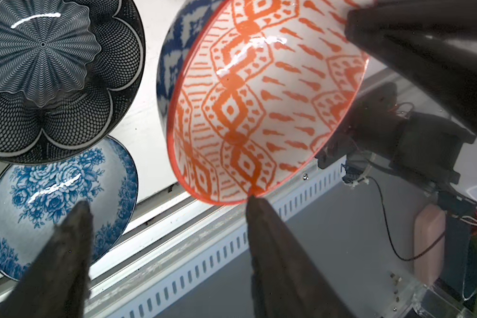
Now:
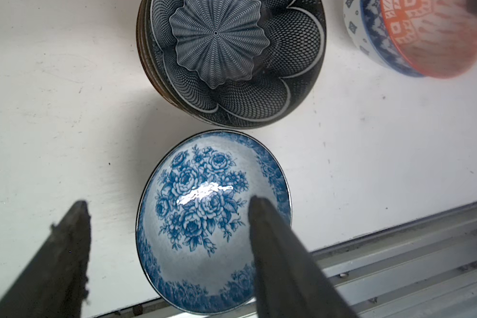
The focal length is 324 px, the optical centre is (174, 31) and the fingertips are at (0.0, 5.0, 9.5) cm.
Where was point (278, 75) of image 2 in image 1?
[105, 85]
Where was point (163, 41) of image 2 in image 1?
out of view
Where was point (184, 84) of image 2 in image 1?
out of view
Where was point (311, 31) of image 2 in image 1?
[133, 45]
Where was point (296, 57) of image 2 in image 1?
[119, 69]
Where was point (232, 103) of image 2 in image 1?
[56, 127]
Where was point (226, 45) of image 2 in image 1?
[57, 54]
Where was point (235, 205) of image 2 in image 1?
[95, 175]
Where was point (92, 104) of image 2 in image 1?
out of view
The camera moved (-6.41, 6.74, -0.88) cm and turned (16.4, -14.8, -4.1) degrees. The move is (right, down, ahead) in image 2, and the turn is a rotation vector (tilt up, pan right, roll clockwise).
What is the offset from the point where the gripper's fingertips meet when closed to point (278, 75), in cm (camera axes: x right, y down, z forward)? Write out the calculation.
Same point in image 1: (105, 85)
Lens distortion: small
Without the rotation = (105, 85) rotated by (-16.4, 14.8, 4.1) degrees = (180, 183)
Shift in y = 183 − 75 = 108 px
Pixels from centre = 183 − 31 = 152 px
Depth = (focal length × move down − pixels from centre × move ahead) / shift = (324 × 6.74 − 152 × (-0.88)) / 108 = (2183.76 − (-133.76)) / 108 = 2317.52 / 108 = 21.5 cm
Right of the camera ≈ 6.9 cm
Down from the camera ≈ 2.7 cm
Offset = (right, down, depth) − fingertips = (6.9, 2.7, 21.5) − (0.0, 5.0, 9.5) = (6.9, -2.3, 12.0) cm
Is that point where the fingertips would close? no
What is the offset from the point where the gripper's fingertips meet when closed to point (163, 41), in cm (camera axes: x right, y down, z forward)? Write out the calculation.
Same point in image 1: out of view, so can't triangulate
Estimated depth ≈ 19.9 cm
Right of the camera = (x − centre x) × depth / focal length = (163 − 174) × 19.9 / 324 = -0.7 cm
Down from the camera = (y − centre y) × depth / focal length = (41 − 31) × 19.9 / 324 = 0.6 cm
Offset = (right, down, depth) − fingertips = (-0.7, 0.6, 19.9) − (0.0, 5.0, 9.5) = (-0.7, -4.4, 10.4) cm
Is that point where the fingertips would close? no
